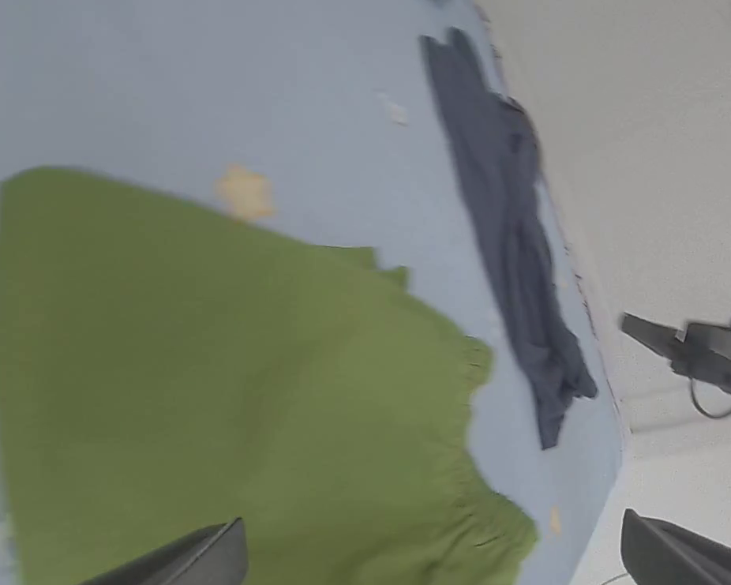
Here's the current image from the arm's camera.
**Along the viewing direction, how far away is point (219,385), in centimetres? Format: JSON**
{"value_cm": 16.0}

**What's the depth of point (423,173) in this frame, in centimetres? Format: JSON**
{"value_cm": 41.3}

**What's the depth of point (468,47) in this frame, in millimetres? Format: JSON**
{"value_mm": 663}

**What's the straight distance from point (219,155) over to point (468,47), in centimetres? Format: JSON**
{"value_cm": 61.9}

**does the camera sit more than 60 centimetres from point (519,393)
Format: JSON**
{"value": false}

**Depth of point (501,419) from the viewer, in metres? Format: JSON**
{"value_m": 0.368}

